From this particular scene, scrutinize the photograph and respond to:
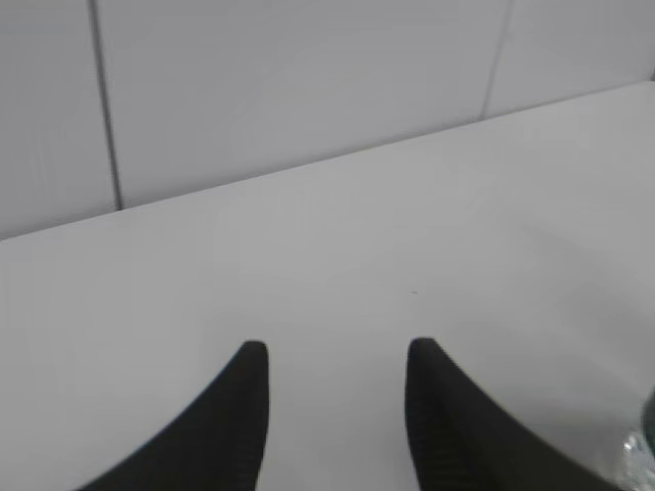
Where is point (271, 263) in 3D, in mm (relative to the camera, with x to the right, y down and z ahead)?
(-35, 22, 318)

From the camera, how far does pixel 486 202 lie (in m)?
0.412

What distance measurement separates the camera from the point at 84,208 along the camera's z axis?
0.359 metres

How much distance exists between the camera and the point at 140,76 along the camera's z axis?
0.335 meters

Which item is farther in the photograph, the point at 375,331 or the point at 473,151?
the point at 473,151

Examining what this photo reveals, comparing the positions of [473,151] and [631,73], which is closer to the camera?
[473,151]

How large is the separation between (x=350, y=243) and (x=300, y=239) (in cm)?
3.4

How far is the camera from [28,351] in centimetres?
24.4

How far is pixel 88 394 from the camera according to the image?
226mm

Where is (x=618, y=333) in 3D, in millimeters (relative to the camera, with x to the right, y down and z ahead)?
(167, 60, 291)

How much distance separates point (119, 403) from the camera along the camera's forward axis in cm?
22.3

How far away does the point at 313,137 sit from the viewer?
442mm

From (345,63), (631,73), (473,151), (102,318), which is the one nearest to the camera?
(102,318)

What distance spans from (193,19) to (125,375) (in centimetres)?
23.0

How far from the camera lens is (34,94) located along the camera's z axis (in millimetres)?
308

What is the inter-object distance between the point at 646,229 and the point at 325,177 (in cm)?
25.6

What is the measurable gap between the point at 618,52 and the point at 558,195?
347 mm
